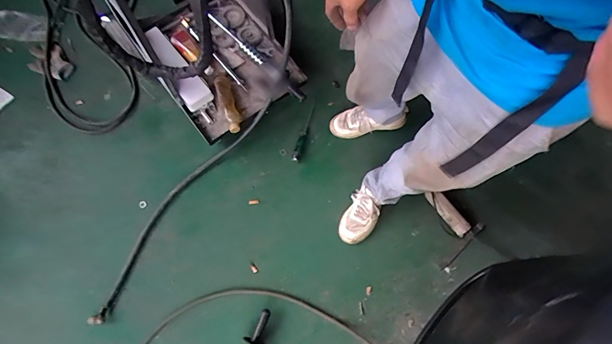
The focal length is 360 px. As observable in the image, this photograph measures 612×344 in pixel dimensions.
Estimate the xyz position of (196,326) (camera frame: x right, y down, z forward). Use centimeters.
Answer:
(-33.8, 47.5, 110.5)

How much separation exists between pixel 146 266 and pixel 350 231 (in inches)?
26.27

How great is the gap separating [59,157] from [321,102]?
0.967m

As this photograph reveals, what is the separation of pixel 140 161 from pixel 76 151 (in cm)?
21.5

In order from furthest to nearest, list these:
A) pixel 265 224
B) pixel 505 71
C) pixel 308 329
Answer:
pixel 265 224
pixel 308 329
pixel 505 71

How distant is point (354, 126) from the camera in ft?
4.139

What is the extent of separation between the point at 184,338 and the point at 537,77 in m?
1.114

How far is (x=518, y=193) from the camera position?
1.209 metres

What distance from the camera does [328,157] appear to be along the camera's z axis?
130.2 centimetres

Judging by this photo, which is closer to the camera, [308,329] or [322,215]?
[308,329]

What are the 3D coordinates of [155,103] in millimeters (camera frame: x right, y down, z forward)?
(-588, -269, 1405)

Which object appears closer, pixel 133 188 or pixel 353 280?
pixel 353 280

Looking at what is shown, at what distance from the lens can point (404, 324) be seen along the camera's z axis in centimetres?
111.8

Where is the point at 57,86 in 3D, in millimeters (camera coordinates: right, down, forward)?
(-1006, -347, 1455)

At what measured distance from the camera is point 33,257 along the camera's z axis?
1.191 m

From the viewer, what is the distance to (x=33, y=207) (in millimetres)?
1273

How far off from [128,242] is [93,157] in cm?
36.4

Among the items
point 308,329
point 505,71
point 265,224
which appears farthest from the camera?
point 265,224

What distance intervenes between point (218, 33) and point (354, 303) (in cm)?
106.2

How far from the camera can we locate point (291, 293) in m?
1.137

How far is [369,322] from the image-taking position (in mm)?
1115

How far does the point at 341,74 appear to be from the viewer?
1.401m

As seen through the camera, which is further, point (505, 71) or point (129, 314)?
point (129, 314)
